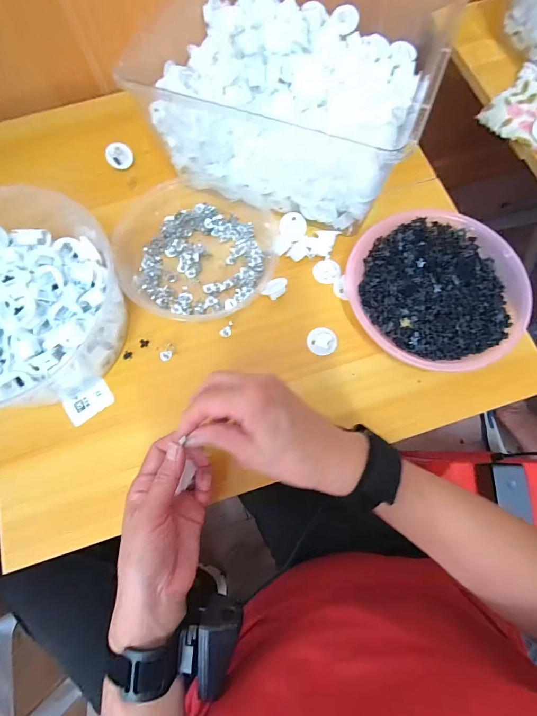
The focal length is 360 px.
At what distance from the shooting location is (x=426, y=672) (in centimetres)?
23.3

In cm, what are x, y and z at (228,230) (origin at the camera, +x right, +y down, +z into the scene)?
(-5.1, -16.2, 45.8)

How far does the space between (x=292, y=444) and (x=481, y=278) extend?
318 mm

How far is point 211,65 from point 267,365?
357mm

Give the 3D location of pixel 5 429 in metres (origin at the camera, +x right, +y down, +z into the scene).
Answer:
(-0.278, 0.075, 0.383)

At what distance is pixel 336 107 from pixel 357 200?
139 millimetres

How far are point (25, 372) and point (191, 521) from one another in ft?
0.740

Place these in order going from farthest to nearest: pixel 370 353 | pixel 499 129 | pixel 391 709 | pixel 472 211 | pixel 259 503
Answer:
pixel 472 211 > pixel 499 129 > pixel 259 503 > pixel 370 353 > pixel 391 709

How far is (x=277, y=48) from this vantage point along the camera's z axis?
18.13 inches

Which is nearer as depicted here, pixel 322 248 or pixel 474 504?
pixel 474 504

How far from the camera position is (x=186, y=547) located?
29.7 centimetres

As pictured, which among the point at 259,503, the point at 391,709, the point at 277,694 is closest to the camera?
the point at 391,709

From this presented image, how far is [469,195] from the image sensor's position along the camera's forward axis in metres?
1.024

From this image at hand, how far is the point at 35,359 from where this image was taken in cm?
36.6

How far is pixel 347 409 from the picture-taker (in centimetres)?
40.2

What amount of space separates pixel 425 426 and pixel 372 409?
0.059 m

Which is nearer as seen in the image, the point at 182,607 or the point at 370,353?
the point at 182,607

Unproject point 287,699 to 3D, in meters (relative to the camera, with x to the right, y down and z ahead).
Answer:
(0.013, 0.237, 0.251)

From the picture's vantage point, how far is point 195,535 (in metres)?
0.308

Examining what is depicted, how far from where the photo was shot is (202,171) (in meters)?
0.447

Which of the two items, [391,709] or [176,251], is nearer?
[391,709]

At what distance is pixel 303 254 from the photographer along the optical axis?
440mm

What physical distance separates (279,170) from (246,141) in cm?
4.9
